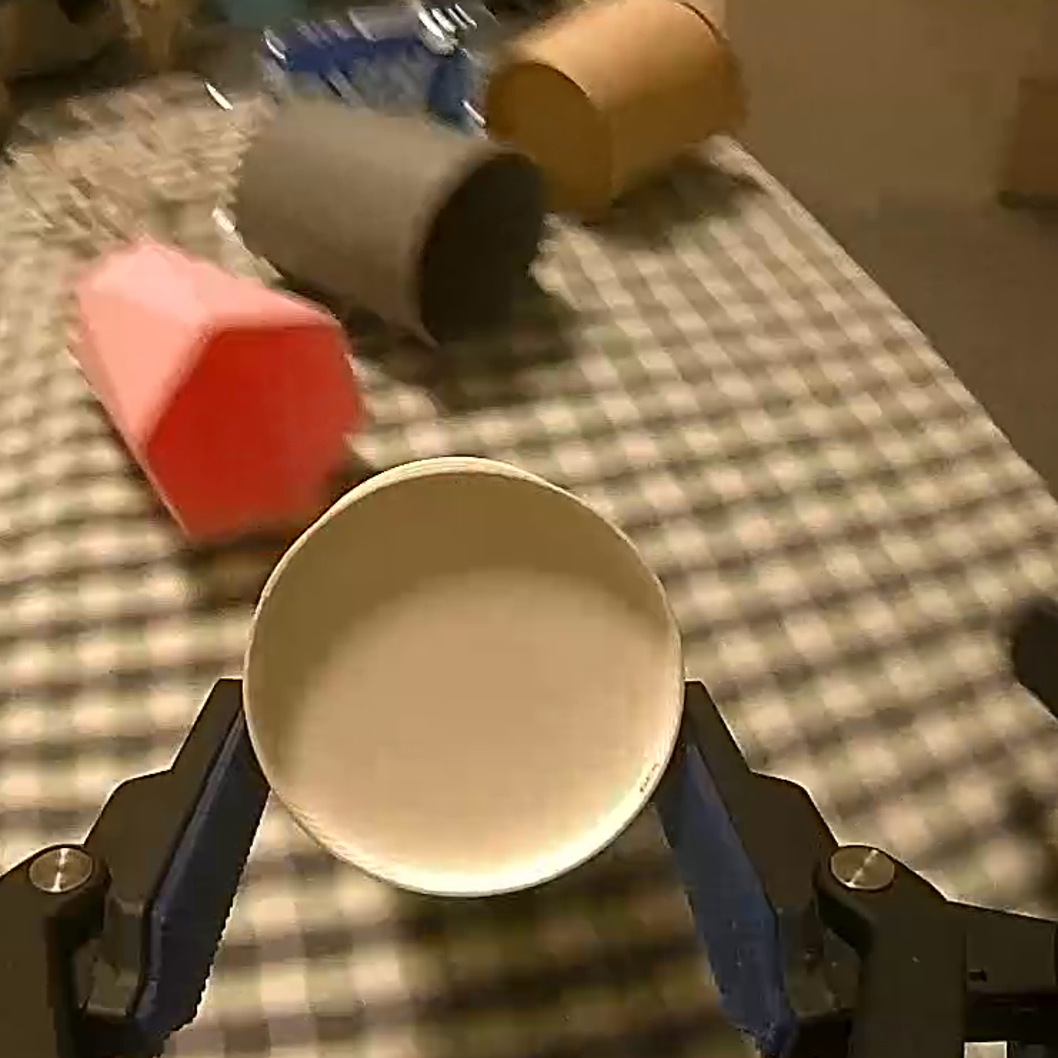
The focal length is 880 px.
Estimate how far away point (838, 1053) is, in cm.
6.1
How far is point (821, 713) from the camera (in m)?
0.19
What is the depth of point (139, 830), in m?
0.08
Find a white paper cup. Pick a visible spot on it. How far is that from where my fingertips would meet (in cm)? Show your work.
Where the fingertips would meet: at (456, 708), depth ~ 13.1 cm
White paper cup: at (461, 663), depth ~ 10.6 cm
Forward = object depth - fingertip depth = 10.6 - 13.1 = -2.5 cm
Right of the fingertips ~ 0.1 cm
Down from the fingertips ~ -1.2 cm
Total distance = sqrt(forward**2 + right**2 + down**2) = sqrt((-2.5)**2 + 0.1**2 + (-1.2)**2) = 2.8 cm
